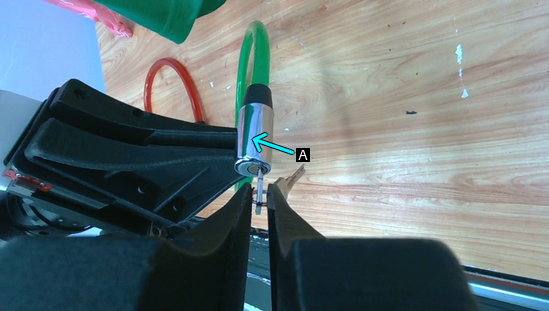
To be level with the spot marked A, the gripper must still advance 2.5 cm.
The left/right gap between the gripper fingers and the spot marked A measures 0.4 cm to the left.
